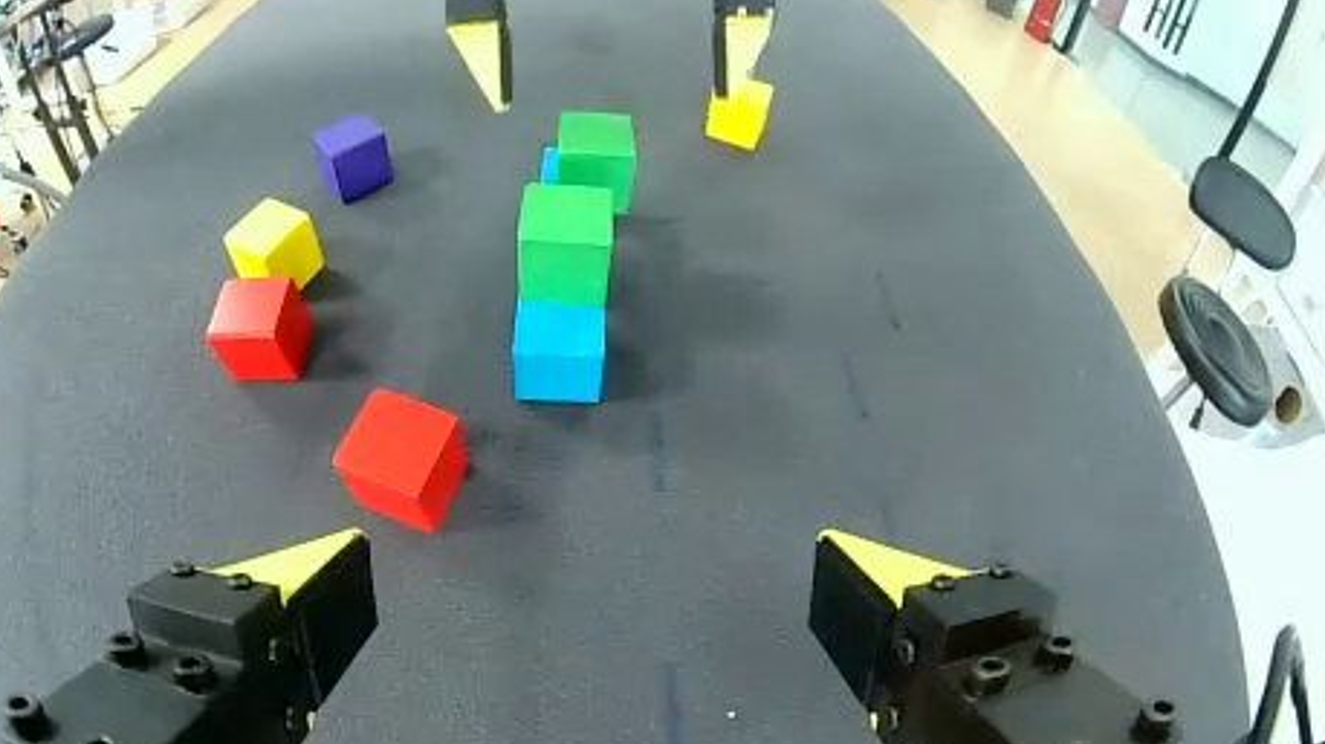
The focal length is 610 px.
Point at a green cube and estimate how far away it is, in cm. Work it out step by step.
Pixel: (568, 224)
Endpoints: (565, 186), (565, 302)
Span in pixels = 302 - 186 = 116 px
Real span ≈ 3.9 cm
Depth = focal length · real span / span in pixels = 610 · 3.9 / 116 = 20.5 cm
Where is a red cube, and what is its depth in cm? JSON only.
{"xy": [258, 331], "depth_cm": 19.1}
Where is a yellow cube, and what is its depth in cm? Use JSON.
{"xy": [270, 244], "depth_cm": 21.8}
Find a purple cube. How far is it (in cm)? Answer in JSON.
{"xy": [354, 151], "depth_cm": 26.8}
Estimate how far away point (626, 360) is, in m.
0.234
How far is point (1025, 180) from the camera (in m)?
0.362
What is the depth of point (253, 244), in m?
0.217
